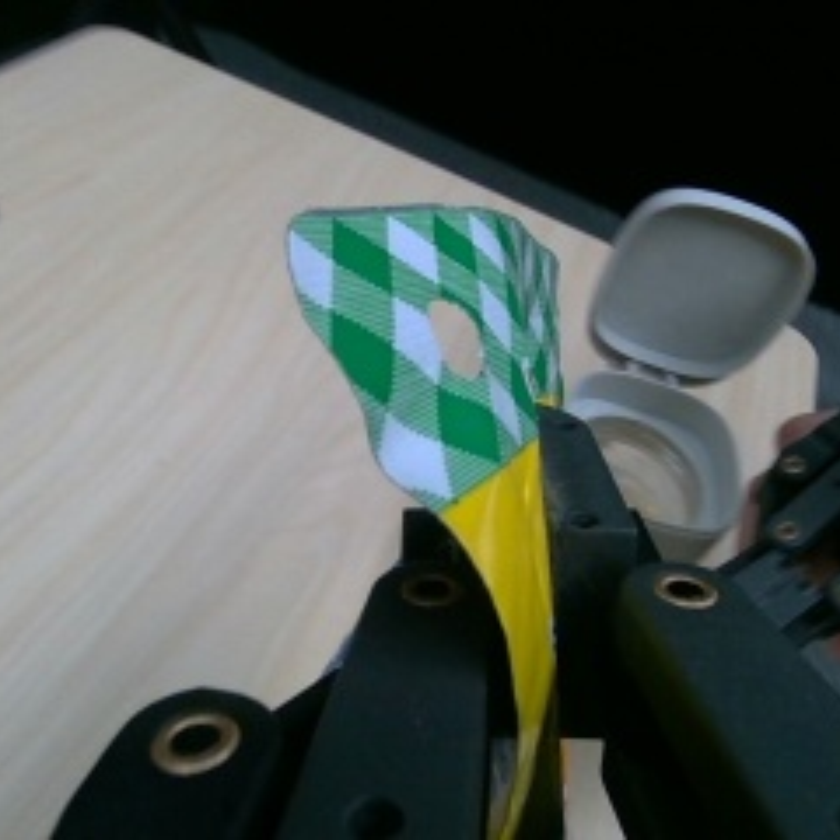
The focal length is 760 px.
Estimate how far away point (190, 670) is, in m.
0.300
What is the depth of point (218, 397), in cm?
38.8
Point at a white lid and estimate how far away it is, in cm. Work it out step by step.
Pixel: (708, 271)
Endpoints: (609, 255), (787, 320)
Apparent span = √((787 - 609)² + (320 - 255)²) = 189 px
Actual span ≈ 7.6 cm
Depth = focal length · actual span / apparent span = 760 · 7.6 / 189 = 30.6 cm
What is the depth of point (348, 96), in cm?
126.7
